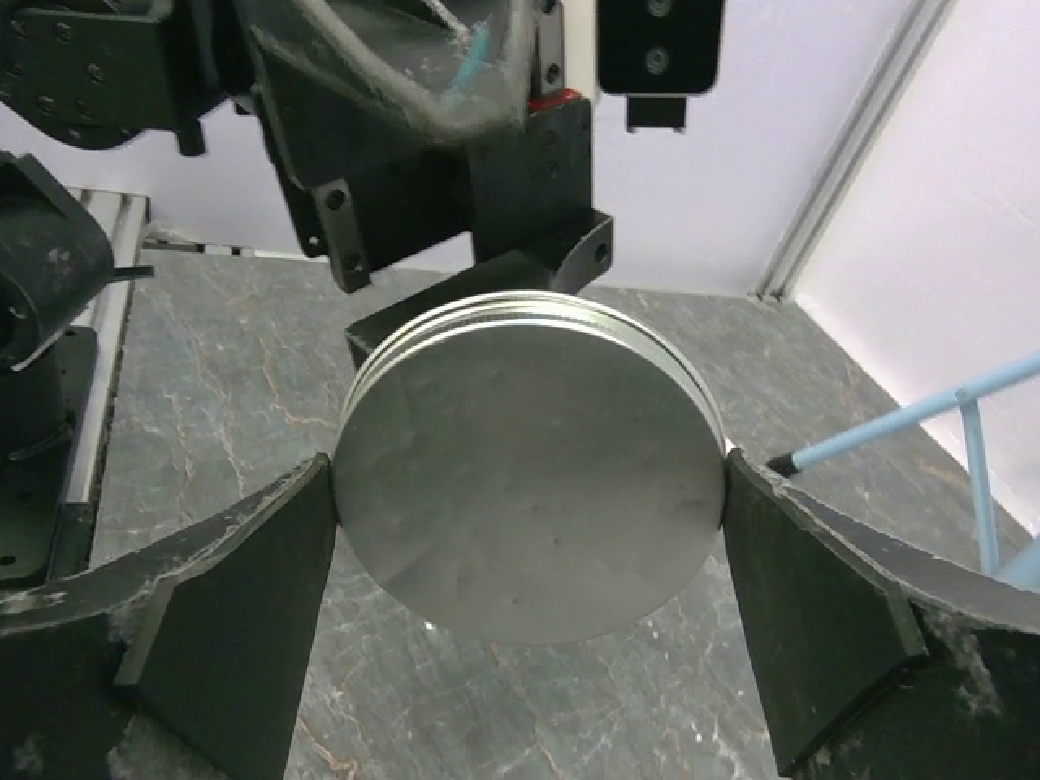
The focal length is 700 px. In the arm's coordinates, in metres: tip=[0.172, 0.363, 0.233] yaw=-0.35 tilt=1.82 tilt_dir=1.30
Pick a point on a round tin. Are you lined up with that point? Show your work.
Round tin: at (535, 472)
Spot straight below the gripper: (530, 471)
Gap right in the image ≈ -0.002 m
Gap up in the image ≈ -0.010 m
Image right, in the arm's axes = (cos(yaw), sin(yaw)) = (cos(-0.35), sin(-0.35)) = (0.939, -0.343)
Image up, in the arm's axes = (-sin(yaw), cos(yaw)) = (0.343, 0.939)
Move = gap right × image right + gap up × image up = -0.002 × (0.939, -0.343) + (-0.010) × (0.343, 0.939) = (-0.005, -0.009) m
Goal = tip + move = (0.172, 0.363) + (-0.005, -0.009) = (0.167, 0.354) m
Distance to move = √((-0.005)² + (-0.009)²) = 0.010 m
Lined up (within 0.02 m)? 0.010 < 0.02, so yes
